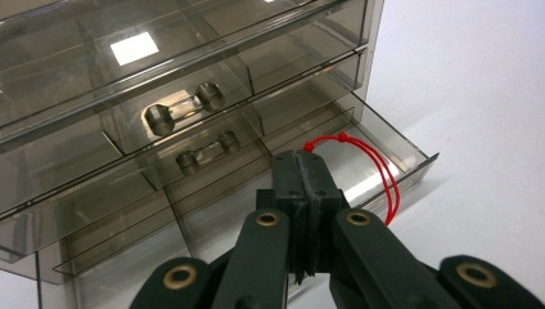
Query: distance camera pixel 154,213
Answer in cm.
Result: about 19 cm
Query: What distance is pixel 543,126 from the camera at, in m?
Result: about 0.21 m
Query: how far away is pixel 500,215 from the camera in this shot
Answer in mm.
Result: about 170 mm
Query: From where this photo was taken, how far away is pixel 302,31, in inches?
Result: about 5 in
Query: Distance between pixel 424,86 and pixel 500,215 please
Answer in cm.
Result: about 12 cm
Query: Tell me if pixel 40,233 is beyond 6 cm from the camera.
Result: yes
